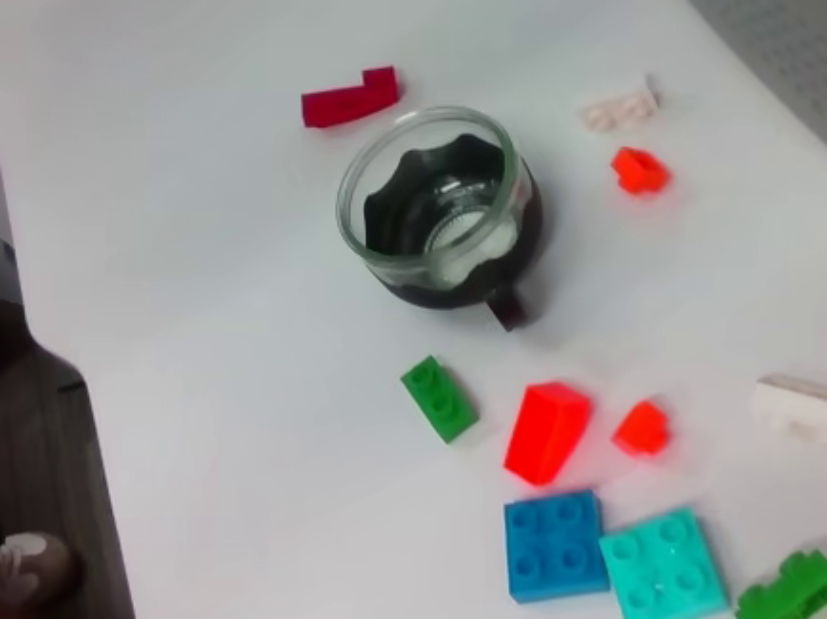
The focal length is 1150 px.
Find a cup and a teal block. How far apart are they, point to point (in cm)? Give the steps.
Cup: pixel (437, 199), depth ≈ 48.3 cm
Teal block: pixel (662, 566), depth ≈ 36.2 cm
Offset in the image plane ≈ 13.1 cm
Depth offset = 48.3 − 36.2 = 12.1 cm
Distance = √(offset in the image plane² + depth offset²) = √(13.1² + 12.1²) = 17.8 cm
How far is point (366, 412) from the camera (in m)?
0.457
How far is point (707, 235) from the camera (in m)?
0.435
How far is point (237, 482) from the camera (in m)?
0.465
